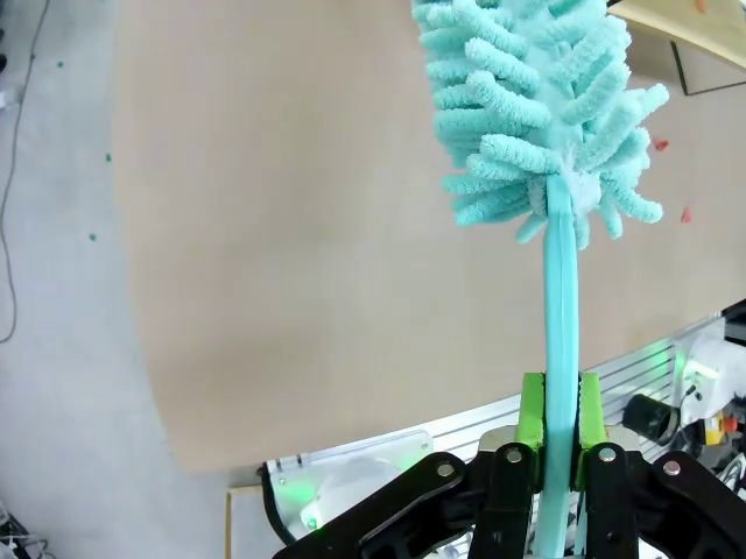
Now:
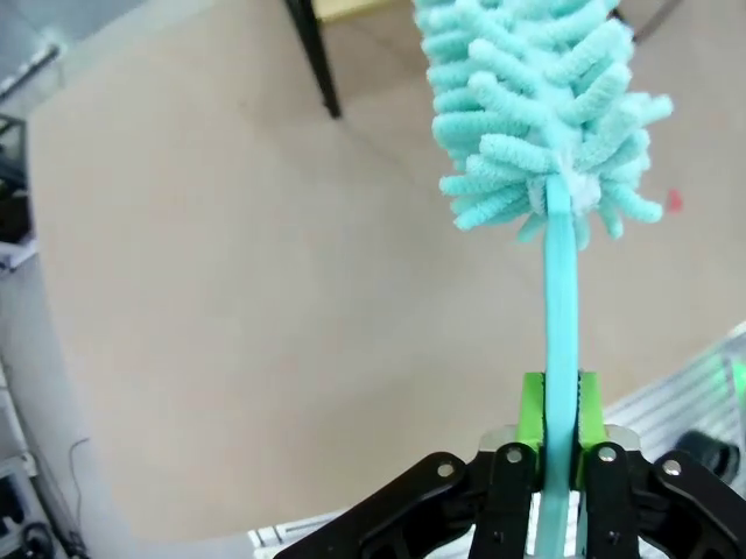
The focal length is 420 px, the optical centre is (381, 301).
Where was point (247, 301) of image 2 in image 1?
[405, 212]
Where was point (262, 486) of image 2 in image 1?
[380, 387]
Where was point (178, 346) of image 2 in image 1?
[335, 238]
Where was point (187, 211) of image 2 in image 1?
[365, 112]
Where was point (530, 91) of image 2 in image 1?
moved
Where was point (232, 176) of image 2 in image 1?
[409, 98]
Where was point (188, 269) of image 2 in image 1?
[358, 167]
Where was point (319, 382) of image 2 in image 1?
[446, 298]
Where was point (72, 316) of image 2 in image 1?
[212, 177]
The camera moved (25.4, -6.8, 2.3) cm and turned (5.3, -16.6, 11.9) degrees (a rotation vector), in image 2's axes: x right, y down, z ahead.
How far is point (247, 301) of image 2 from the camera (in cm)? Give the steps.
In image 1: (405, 212)
Lens distortion: small
Without the rotation = (405, 212) rotated by (-5.3, 16.6, -11.9) degrees = (514, 232)
Parallax in x = 514 - 247 = 267 px
Pixels from centre = 514 - 381 = 133 px
Depth = (focal length * move right - pixels from centre * move ahead) / parallax = (420 * 25.4 - 133 * 2.3) / 267 = (10668 - 305.9) / 267 = 10362.1 / 267 = 38.8 cm
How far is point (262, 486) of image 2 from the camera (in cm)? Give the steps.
In image 1: (380, 387)
Lens distortion: too large to triangulate
Estimated depth ~ 37.0 cm
